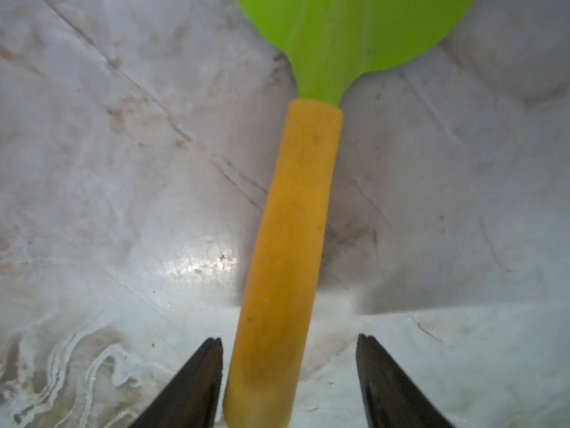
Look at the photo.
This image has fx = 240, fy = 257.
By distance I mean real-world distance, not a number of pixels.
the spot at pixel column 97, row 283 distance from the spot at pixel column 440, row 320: 156 millimetres.
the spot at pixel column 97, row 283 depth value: 112 millimetres.
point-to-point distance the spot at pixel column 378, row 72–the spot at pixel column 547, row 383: 157 millimetres.
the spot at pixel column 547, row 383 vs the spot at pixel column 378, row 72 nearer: The spot at pixel column 378, row 72.
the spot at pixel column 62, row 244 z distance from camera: 106 millimetres.
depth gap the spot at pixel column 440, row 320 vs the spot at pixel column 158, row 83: 24 millimetres.
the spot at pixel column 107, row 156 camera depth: 91 millimetres.
